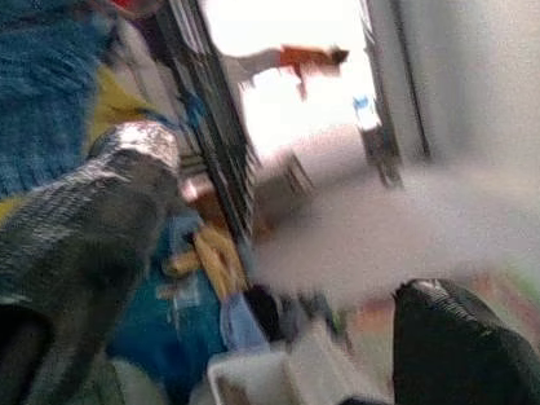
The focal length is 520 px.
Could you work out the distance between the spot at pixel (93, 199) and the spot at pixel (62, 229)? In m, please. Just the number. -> 0.007
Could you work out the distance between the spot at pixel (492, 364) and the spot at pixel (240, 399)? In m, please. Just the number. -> 0.907
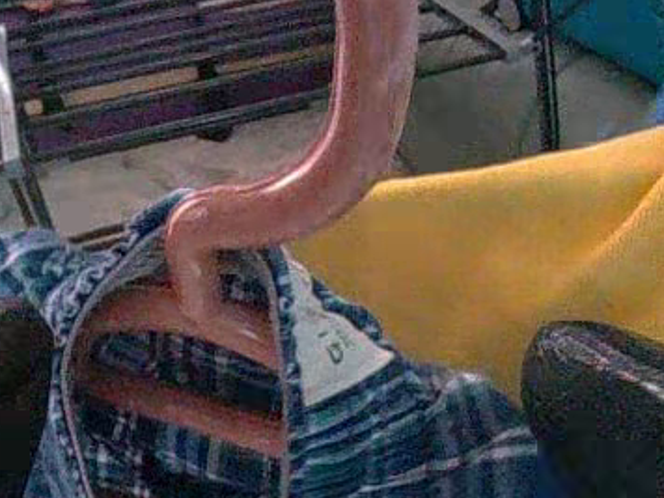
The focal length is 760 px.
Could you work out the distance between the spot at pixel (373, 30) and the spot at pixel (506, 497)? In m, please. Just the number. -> 0.082
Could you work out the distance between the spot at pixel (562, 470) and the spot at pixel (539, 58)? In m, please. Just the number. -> 0.741
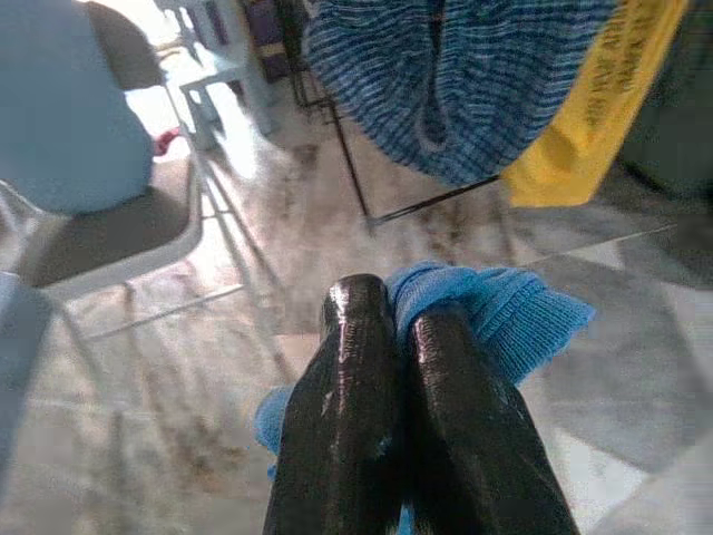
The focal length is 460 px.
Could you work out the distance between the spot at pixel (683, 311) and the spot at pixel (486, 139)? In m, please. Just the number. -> 0.605
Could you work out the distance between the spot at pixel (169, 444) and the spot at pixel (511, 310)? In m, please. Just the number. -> 1.011
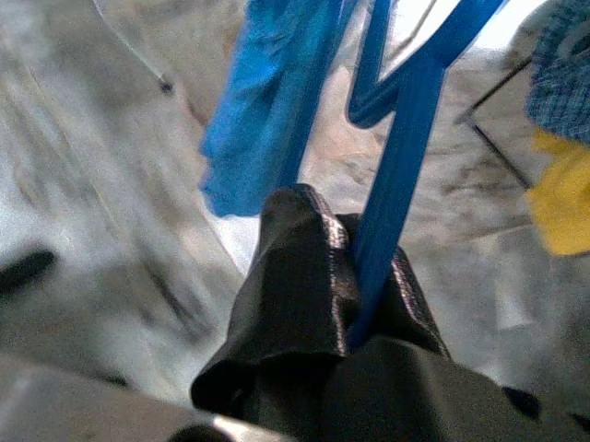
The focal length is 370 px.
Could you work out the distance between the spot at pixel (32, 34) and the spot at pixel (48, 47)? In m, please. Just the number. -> 0.048
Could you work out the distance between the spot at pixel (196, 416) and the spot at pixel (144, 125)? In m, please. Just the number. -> 0.907
